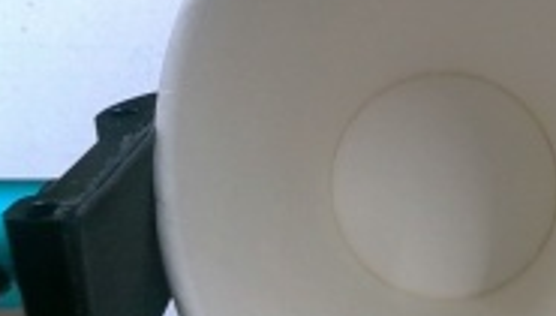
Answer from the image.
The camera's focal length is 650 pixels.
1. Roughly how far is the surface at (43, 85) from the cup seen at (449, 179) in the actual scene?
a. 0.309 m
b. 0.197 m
a.
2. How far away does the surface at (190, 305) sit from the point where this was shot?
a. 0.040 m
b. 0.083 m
b.
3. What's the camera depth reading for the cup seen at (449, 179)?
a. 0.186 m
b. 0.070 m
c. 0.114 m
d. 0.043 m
c.
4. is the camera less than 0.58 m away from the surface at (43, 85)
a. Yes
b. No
a.
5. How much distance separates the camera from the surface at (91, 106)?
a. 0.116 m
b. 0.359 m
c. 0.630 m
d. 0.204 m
b.
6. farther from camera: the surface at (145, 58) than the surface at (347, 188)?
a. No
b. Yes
b.
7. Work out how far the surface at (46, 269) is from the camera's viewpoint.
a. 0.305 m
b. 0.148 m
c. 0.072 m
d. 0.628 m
c.
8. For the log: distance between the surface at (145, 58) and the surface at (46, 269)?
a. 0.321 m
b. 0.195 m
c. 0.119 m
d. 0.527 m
a.
